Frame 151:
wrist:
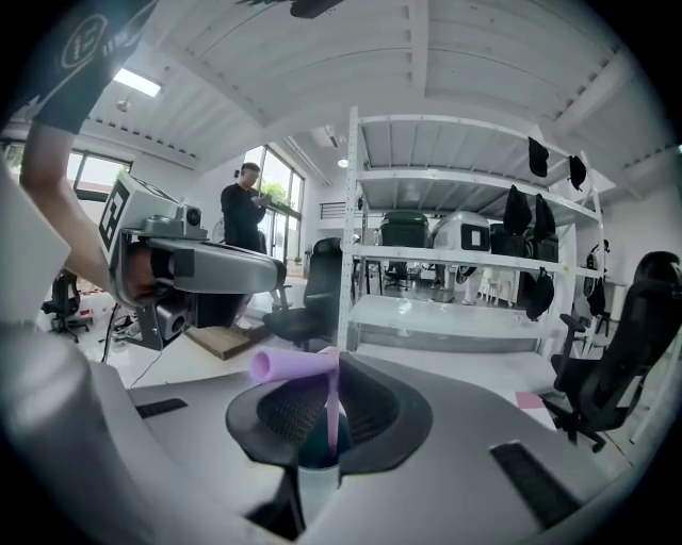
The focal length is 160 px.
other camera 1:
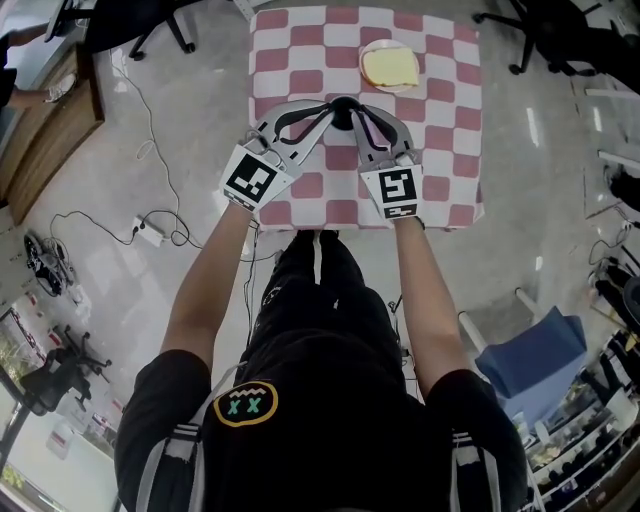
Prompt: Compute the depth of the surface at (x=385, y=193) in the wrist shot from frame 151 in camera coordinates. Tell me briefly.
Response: About 101.5cm.

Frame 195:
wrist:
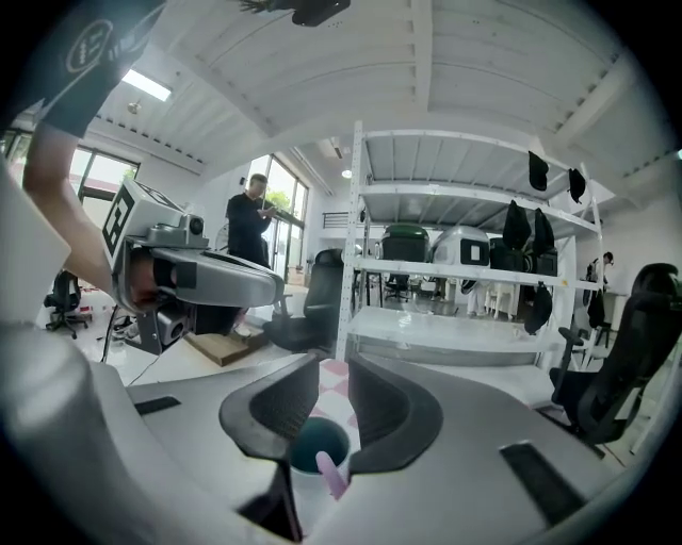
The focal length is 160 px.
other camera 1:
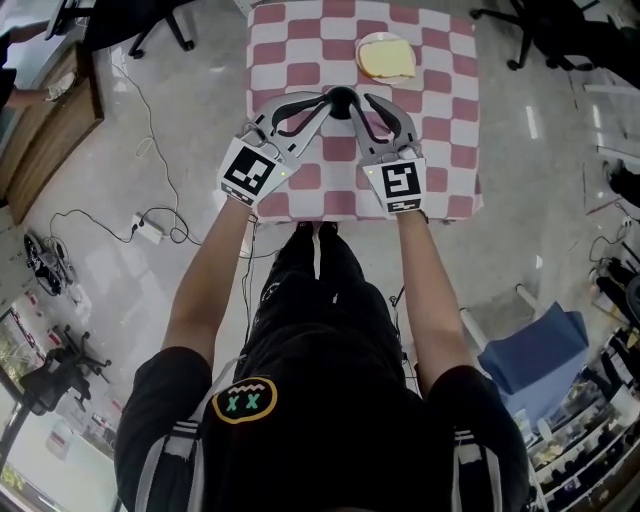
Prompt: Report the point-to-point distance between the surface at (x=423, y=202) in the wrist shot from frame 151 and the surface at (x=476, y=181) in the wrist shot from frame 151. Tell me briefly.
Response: It comes to 48.3cm.

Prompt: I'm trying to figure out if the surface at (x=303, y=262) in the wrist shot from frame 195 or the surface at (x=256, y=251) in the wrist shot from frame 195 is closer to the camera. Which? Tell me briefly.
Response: It's the surface at (x=256, y=251) in the wrist shot from frame 195.

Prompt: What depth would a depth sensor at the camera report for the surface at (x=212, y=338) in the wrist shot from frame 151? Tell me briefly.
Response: That's 136.2cm.

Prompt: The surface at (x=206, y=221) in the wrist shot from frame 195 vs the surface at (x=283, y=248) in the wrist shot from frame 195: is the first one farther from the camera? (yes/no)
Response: No

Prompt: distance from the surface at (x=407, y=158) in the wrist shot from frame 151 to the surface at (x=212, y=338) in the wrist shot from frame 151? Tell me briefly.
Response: Looks like 253.6cm.

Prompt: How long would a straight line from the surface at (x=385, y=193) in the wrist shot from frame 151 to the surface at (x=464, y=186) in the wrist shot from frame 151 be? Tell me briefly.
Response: approx 50.1cm

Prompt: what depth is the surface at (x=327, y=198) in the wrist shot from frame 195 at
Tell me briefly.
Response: Roughly 651.2cm from the viewpoint.

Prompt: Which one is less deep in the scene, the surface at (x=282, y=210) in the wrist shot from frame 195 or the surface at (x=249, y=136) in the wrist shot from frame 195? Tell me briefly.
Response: The surface at (x=249, y=136) in the wrist shot from frame 195 is nearer the lens.

